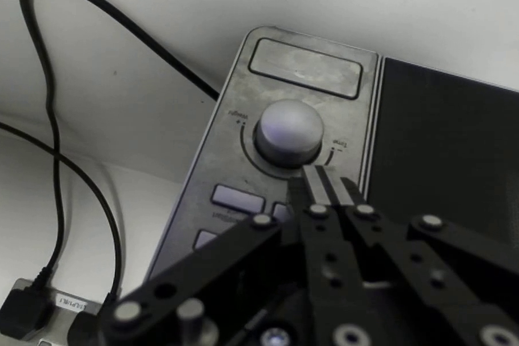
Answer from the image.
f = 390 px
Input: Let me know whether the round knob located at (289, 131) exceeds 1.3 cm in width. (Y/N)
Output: Y
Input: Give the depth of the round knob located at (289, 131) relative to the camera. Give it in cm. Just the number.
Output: 17.9
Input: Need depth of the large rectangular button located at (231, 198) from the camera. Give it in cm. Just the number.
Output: 17.0
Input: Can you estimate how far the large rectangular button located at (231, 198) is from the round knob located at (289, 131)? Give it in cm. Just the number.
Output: 4.0
